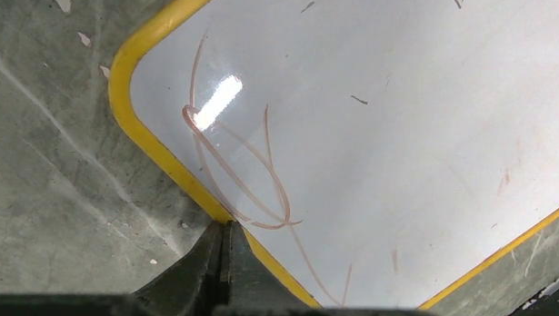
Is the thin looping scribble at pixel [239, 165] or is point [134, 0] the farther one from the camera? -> thin looping scribble at pixel [239, 165]
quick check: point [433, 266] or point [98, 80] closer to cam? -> point [98, 80]
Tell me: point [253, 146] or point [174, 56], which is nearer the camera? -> point [174, 56]
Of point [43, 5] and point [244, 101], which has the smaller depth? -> point [43, 5]
